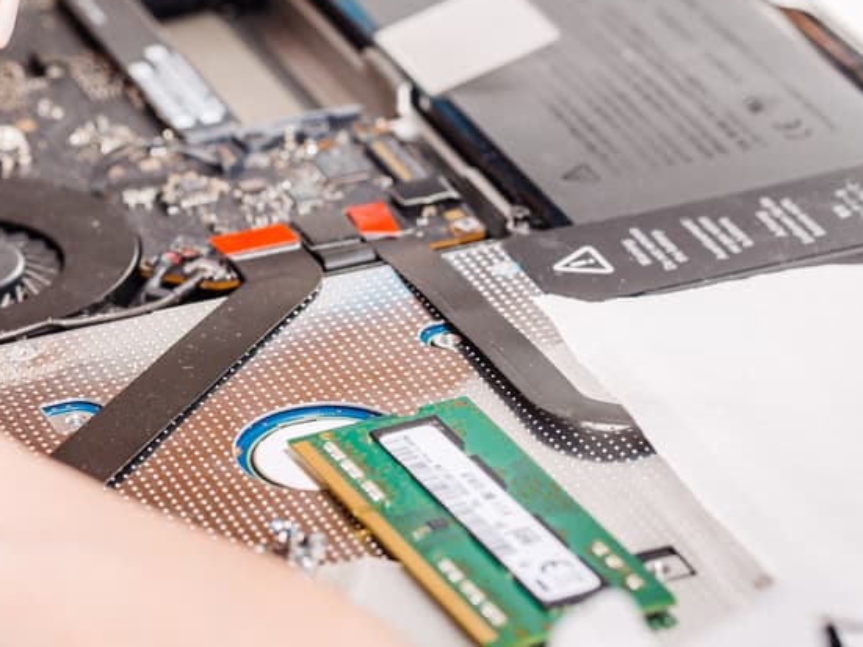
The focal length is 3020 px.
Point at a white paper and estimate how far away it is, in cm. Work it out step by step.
Pixel: (467, 35)
Opposite edges: (387, 54), (544, 14)
Apparent size = sqrt((544 - 387)^2 + (54 - 14)^2) = 162 px
Actual size ≈ 3.7 cm
Distance from the camera = focal length * actual size / apparent size = 3020 * 3.7 / 162 = 69.0 cm
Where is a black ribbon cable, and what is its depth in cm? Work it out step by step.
Pixel: (193, 365)
Opposite edges: (74, 469), (312, 256)
Apparent size = sqrt((312 - 74)^2 + (469 - 256)^2) = 319 px
Actual size ≈ 6.0 cm
Distance from the camera = focal length * actual size / apparent size = 3020 * 6.0 / 319 = 56.8 cm
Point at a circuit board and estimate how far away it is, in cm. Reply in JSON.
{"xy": [21, 140], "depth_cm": 65.3}
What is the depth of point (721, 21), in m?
0.698
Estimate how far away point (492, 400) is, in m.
0.564
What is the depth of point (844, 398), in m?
0.564
